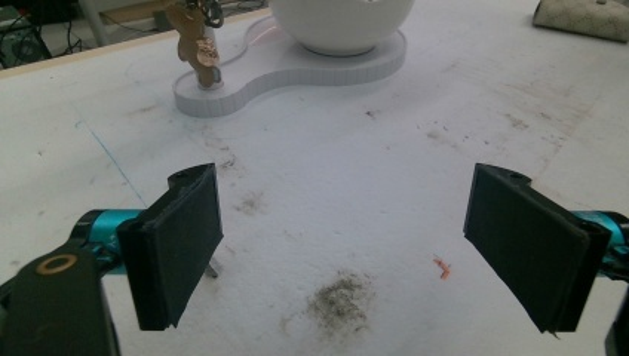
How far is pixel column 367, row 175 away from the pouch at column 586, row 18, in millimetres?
Best guess: 399mm.
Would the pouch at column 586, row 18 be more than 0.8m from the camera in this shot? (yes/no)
No.
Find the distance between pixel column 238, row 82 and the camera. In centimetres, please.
About 26.6cm from the camera.
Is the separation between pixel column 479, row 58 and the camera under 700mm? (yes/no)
Yes.
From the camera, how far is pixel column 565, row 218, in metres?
Somewhere near 0.069m.
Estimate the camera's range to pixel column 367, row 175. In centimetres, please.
20.7cm, roughly.
